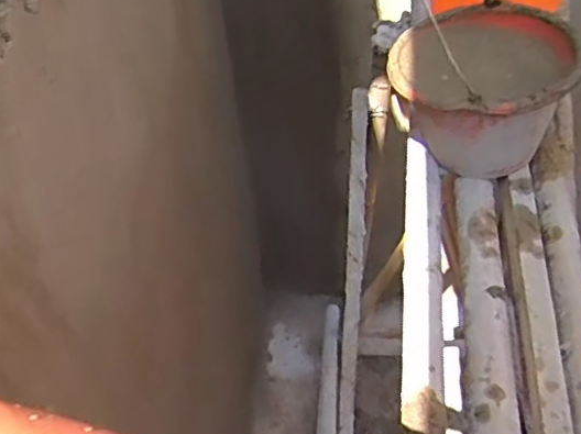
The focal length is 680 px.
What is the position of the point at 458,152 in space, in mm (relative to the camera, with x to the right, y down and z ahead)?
(266, -103, 1067)

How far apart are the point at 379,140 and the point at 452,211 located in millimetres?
603

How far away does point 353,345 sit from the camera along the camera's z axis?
1489mm

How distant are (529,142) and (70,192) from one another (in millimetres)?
701

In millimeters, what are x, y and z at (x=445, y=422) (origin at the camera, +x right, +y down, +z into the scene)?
(193, 256, 837)

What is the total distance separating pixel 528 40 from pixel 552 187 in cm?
23.8

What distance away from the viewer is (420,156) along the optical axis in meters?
1.16

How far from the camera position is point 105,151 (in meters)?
1.15

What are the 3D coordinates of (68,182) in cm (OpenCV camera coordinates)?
(-32.9, -5.1, 102.1)

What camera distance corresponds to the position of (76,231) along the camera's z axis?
1.05m

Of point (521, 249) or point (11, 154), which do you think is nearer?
point (11, 154)

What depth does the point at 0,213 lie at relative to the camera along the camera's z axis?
0.82m

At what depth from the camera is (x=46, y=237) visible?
3.138 ft

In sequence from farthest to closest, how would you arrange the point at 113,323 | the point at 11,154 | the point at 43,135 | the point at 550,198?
the point at 113,323
the point at 550,198
the point at 43,135
the point at 11,154

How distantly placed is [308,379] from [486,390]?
75.32 inches

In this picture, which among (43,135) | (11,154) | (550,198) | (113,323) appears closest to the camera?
(11,154)

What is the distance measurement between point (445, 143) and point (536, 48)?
198mm

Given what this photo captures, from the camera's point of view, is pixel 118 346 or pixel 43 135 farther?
pixel 118 346

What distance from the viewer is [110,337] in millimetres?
1194

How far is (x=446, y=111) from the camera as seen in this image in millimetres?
1030

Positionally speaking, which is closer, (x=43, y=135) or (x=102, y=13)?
(x=43, y=135)

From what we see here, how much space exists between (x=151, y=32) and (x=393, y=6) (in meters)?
0.90

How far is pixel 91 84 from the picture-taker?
1.08m
